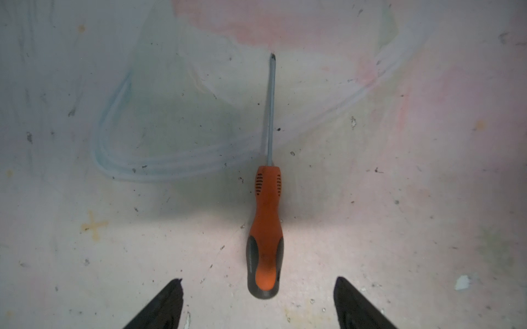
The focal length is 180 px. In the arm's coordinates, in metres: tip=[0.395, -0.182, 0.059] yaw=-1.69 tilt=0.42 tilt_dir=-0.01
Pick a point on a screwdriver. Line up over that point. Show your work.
Screwdriver: pixel (264, 251)
Where the gripper would land: (257, 257)
Error right in the image ≈ 0.004 m
Error up in the image ≈ 0.003 m
Image right, in the arm's axes = (cos(yaw), sin(yaw)) = (cos(-1.69), sin(-1.69)) = (-0.119, -0.993)
Image up, in the arm's axes = (-sin(yaw), cos(yaw)) = (0.993, -0.119)
Move = error right × image right + error up × image up = 0.004 × (-0.119, -0.993) + 0.003 × (0.993, -0.119) = (0.003, -0.004) m
Target = tip + move = (0.395, -0.182) + (0.003, -0.004) = (0.398, -0.186) m
Length of the move = √(0.003² + (-0.004)²) = 0.005 m
Lined up already (within 0.02 m)? 0.005 < 0.02, so yes
